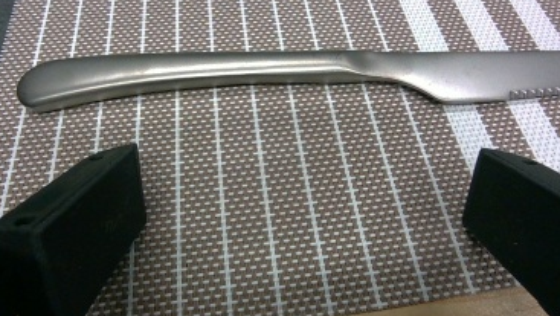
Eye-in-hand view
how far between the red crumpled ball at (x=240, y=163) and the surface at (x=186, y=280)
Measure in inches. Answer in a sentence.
This photo doesn't show any red crumpled ball.
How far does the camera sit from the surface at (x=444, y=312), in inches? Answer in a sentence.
Its depth is about 3.4 inches.
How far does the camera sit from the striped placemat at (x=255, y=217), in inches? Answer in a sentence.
That's 3.8 inches.
